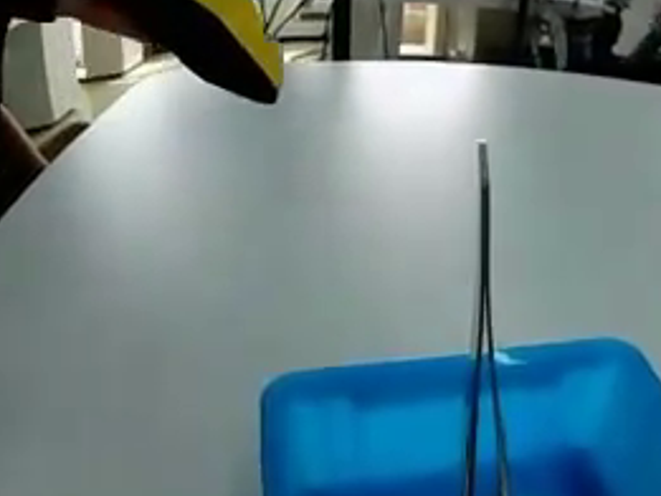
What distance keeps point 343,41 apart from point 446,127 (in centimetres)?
56.2

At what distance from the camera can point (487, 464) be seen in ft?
0.559

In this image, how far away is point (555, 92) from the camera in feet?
1.956

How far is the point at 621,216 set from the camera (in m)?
0.330

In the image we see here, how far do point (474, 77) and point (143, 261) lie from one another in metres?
0.490

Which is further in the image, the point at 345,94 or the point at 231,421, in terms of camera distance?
the point at 345,94

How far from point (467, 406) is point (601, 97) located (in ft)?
1.870

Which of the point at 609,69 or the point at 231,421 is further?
the point at 609,69

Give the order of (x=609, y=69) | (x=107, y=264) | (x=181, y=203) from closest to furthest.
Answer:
(x=107, y=264) < (x=181, y=203) < (x=609, y=69)

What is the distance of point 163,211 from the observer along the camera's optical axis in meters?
0.358

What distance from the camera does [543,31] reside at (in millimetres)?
2043

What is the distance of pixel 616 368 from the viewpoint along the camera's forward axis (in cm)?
15.3

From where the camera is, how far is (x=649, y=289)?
25.9 cm

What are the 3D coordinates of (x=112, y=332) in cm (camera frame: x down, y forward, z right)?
(3.9, 25.5, -11.3)

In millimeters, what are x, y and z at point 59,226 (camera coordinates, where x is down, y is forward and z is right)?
(-19, 354, -200)

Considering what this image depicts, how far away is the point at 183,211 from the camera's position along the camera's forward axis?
1.168 feet

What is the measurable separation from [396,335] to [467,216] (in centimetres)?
12.3

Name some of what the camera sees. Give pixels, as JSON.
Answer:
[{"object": "tweezers", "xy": [487, 312]}]
